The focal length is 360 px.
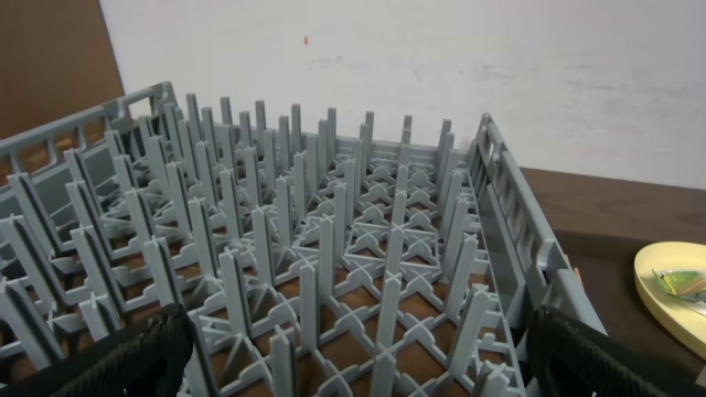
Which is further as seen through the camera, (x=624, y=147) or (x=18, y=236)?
(x=624, y=147)

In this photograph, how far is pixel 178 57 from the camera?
60.6 centimetres

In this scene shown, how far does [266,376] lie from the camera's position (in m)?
0.238

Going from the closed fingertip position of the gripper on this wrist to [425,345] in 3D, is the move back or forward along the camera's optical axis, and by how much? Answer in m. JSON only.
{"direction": "forward", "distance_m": 0.175}

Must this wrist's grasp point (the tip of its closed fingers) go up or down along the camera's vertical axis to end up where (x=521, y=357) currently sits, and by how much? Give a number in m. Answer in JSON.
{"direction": "down", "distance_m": 0.084}

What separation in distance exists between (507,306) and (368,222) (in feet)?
0.568

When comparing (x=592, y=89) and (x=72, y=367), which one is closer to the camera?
(x=72, y=367)

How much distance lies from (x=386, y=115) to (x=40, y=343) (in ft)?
1.644

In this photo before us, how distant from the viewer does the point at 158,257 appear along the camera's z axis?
23.9 centimetres

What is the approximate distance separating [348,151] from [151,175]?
0.913 ft

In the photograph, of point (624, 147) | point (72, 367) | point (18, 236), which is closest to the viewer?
point (72, 367)

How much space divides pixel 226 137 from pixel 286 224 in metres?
0.209

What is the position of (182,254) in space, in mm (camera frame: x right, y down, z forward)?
(-162, 51, 335)

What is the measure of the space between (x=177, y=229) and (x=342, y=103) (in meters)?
0.336

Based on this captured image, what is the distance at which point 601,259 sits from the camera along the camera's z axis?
0.385m

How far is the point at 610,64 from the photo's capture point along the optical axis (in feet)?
1.638

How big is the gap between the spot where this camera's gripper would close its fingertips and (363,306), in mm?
222

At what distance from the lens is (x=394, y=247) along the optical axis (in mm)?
340

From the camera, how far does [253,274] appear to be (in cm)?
33.0

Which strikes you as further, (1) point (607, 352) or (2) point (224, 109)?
(2) point (224, 109)

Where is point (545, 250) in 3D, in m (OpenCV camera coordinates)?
(0.134, 0.036, 0.251)

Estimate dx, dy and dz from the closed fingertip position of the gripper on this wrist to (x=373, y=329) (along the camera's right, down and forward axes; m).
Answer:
(0.015, 0.069, 0.189)

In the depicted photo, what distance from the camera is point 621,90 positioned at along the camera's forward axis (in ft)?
1.685

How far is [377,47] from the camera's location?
542mm

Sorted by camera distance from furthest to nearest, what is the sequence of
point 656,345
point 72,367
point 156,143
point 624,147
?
point 624,147 > point 156,143 > point 656,345 > point 72,367

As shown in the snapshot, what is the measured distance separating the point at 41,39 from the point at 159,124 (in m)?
0.190

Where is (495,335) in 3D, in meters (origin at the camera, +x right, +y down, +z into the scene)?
(0.113, 0.110, 0.287)
